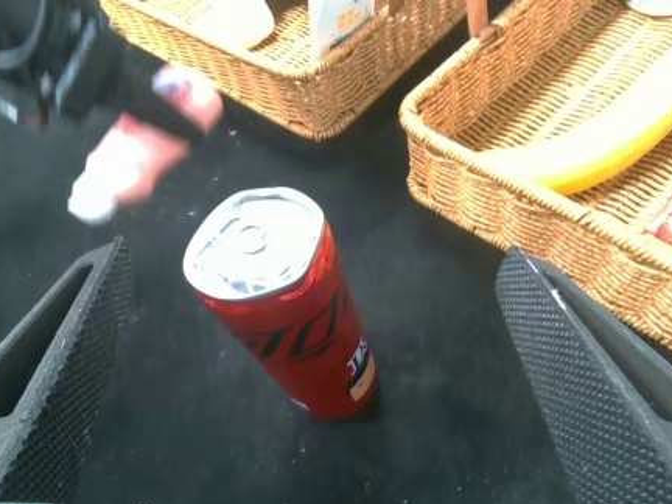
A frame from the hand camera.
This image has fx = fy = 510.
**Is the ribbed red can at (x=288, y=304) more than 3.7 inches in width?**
No

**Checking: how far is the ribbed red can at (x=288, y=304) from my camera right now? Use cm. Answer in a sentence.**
Looking through the camera, the ribbed red can at (x=288, y=304) is about 19.0 centimetres away.

